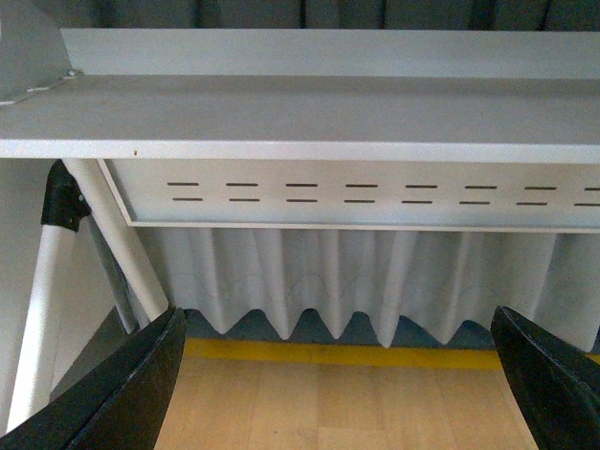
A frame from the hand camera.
The distance from the pale grey table at x=308, y=119 to the pale wooden floor at x=327, y=406 is 54 centimetres.
Seen from the camera, the pale wooden floor at x=327, y=406 lies at a depth of 70 centimetres.
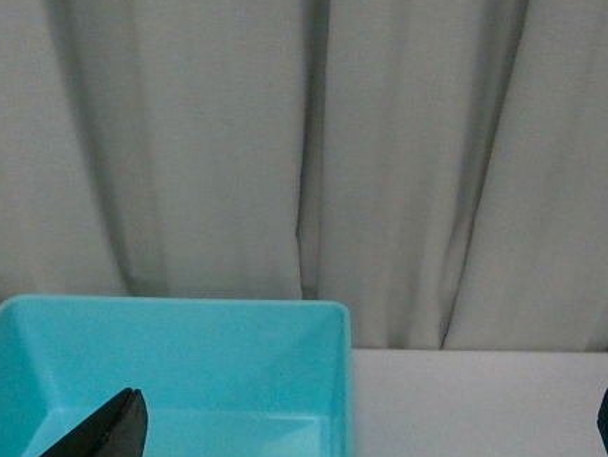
The distance from the spot at pixel x=557, y=296 to the spot at pixel x=198, y=72 is 33 centimetres.
Seen from the camera, the spot at pixel x=64, y=396 lies at a depth of 44 centimetres.
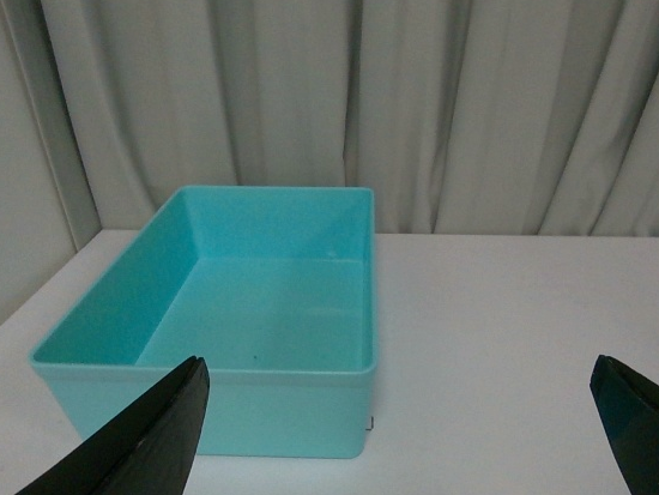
The distance from the spot at pixel x=76, y=331 to the spot at pixel x=606, y=222 is 63 centimetres.
Seen from the camera, the spot at pixel x=167, y=248 lies at a depth of 55 centimetres.
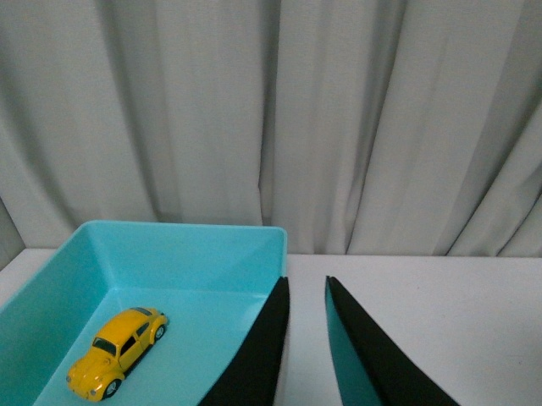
The distance from the spot at pixel x=304, y=78 to the beetle at x=116, y=351 is 33 centimetres.
Seen from the camera, the beetle at x=116, y=351 lies at a depth of 31 centimetres.
